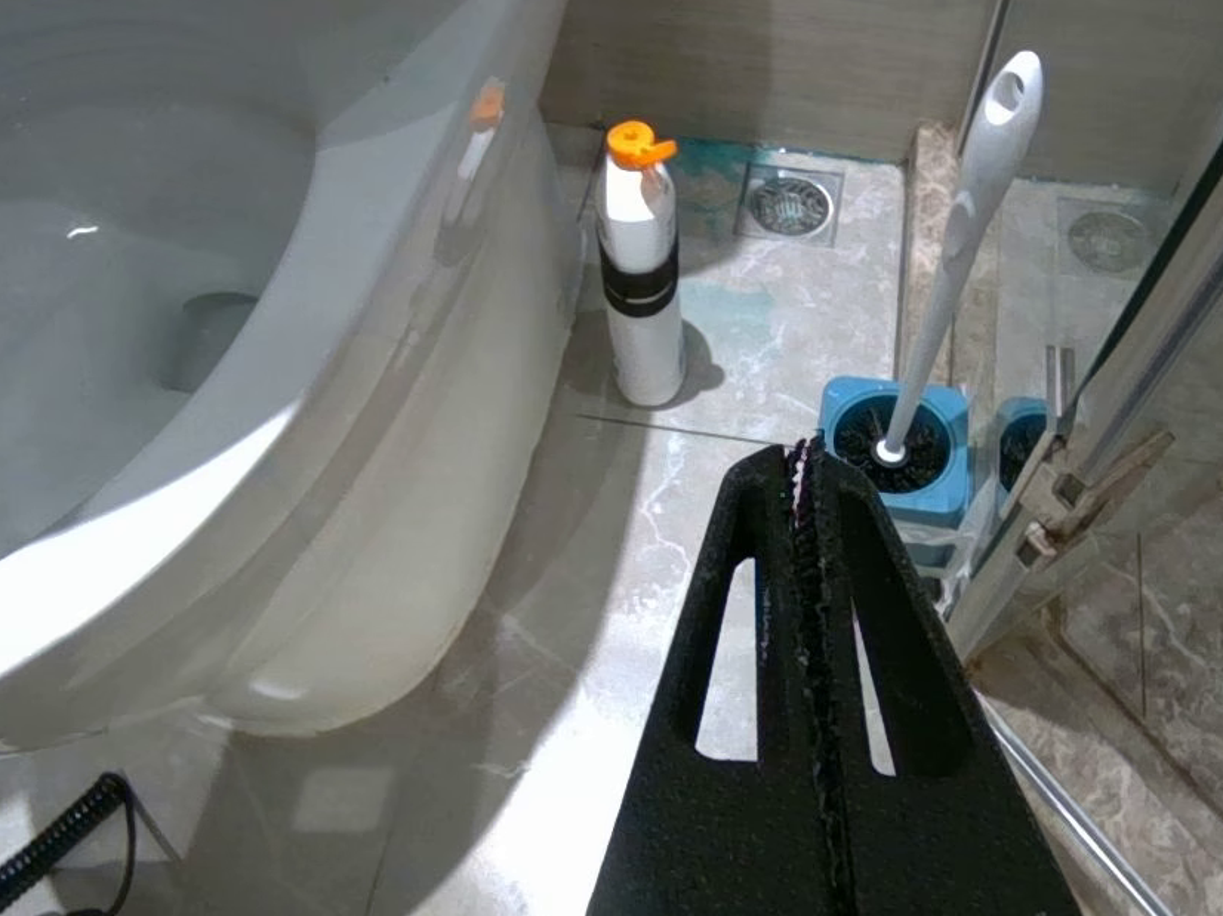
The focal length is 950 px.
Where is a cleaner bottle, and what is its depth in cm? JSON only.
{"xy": [641, 274], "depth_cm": 68.7}
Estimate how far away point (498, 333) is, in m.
0.726
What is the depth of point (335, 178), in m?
0.429
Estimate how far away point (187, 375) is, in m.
0.610
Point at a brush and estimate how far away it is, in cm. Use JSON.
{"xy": [963, 243], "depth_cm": 45.9}
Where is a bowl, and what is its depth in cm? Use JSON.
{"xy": [42, 364], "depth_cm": 55.3}
